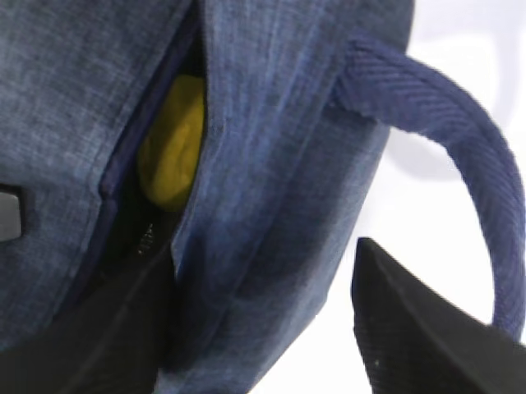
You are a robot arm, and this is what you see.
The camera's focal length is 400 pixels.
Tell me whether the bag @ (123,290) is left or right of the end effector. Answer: Left.
